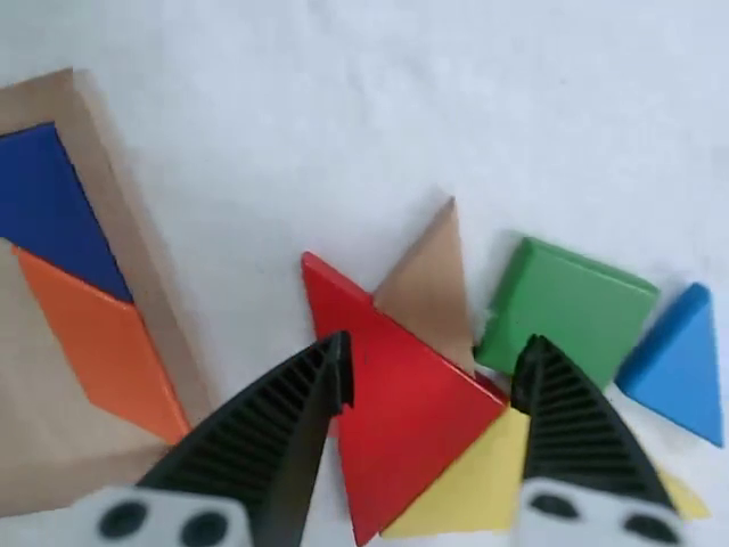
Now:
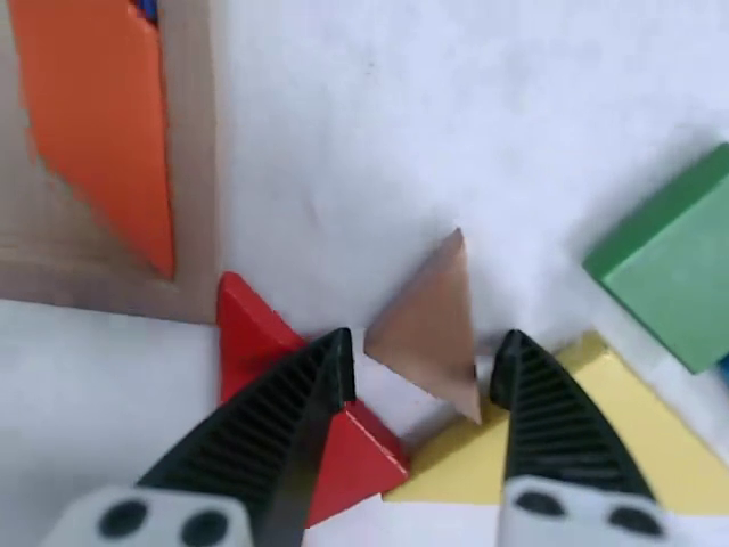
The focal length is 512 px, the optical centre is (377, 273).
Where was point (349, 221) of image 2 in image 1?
hidden
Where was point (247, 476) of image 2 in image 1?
on the gripper
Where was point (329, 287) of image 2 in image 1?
hidden
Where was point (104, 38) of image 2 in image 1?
[96, 320]
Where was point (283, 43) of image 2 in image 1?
[205, 275]
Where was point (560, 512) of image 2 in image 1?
on the gripper
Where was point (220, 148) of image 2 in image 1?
[192, 352]
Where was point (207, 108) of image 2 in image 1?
[172, 335]
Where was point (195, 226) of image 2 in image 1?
[194, 408]
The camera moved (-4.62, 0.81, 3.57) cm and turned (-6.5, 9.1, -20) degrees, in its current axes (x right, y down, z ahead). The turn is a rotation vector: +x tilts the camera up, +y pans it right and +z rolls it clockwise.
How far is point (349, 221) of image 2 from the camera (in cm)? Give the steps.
Match in image 1: hidden, so can't triangulate
Depth ~ 11.2 cm
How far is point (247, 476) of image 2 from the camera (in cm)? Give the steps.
Match in image 1: it moves with the camera, so can't triangulate
Depth ~ 8.5 cm
